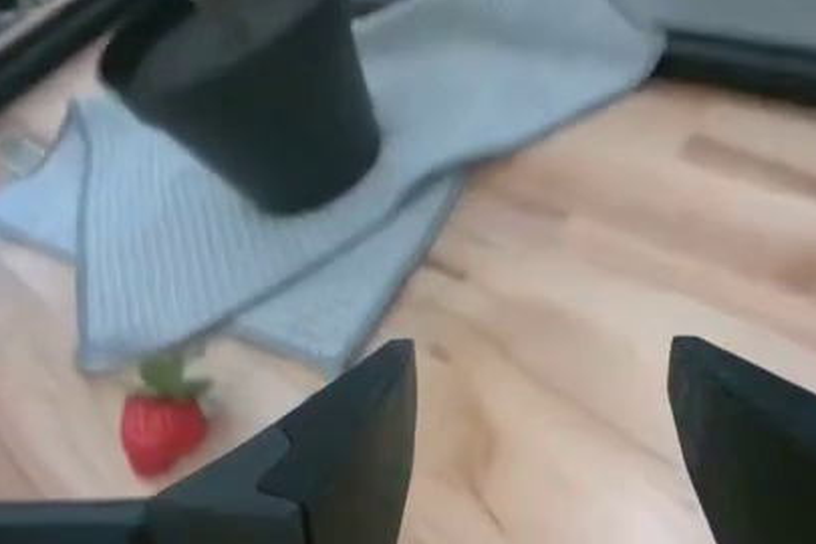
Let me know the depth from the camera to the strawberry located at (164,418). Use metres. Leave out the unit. 0.256
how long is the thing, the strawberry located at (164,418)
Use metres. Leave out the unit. 0.045
